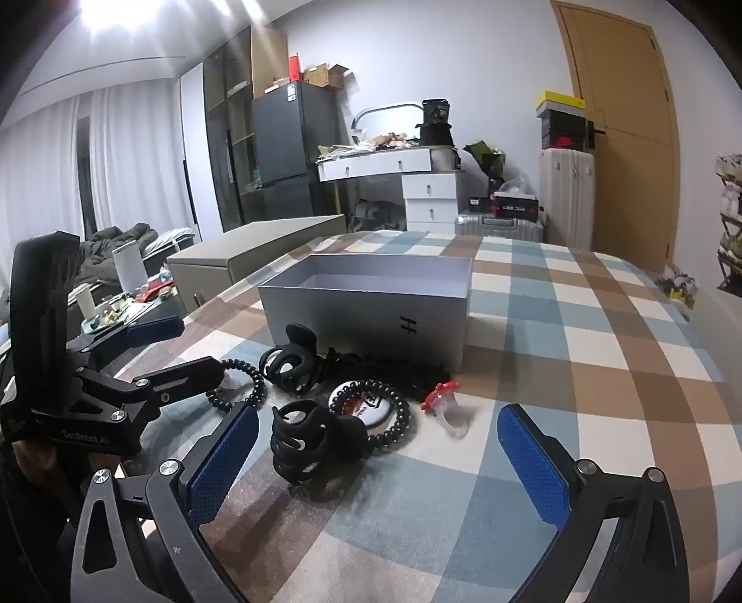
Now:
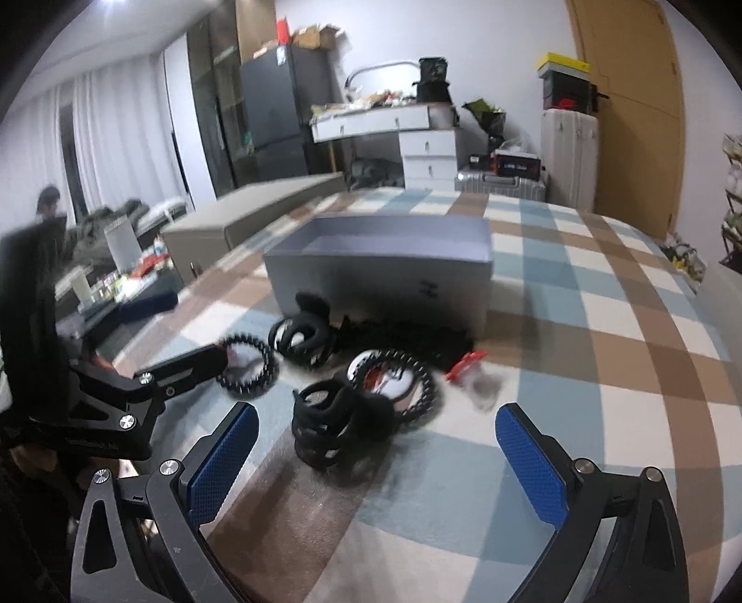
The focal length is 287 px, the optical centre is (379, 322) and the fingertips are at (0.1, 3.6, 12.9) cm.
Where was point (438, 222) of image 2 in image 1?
[424, 262]
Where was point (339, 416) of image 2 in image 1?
[313, 431]
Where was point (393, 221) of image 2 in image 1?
[383, 261]
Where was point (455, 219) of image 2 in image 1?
[444, 259]
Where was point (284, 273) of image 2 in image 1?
[277, 305]
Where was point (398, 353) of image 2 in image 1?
[376, 383]
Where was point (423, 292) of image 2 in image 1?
[403, 327]
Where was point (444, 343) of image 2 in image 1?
[421, 376]
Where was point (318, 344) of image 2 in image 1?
[304, 372]
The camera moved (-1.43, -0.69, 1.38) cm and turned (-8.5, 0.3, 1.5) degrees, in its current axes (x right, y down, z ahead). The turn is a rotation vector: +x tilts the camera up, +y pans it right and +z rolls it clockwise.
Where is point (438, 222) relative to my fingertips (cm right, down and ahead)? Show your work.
Same point in image 1: (424, 262)
Lens distortion: too large to triangulate
Estimated depth ≈ 25.4 cm
Right of the camera ≈ 5.5 cm
Down from the camera ≈ -9.4 cm
From the fingertips = (right, down, depth) - fingertips = (5.5, -9.4, 25.4) - (0.1, 3.6, 12.9) = (5.4, -13.0, 12.5) cm
If I closed now, would that point be between the fingertips? no
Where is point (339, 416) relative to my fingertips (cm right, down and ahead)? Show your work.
Same point in image 1: (313, 431)
Lens distortion: too large to triangulate
Estimated depth ≈ 12.0 cm
Right of the camera ≈ -1.8 cm
Down from the camera ≈ 4.1 cm
From the fingertips = (right, down, depth) - fingertips = (-1.8, 4.1, 12.0) - (0.1, 3.6, 12.9) = (-1.9, 0.5, -0.9) cm
If I closed now, would that point be between the fingertips? yes
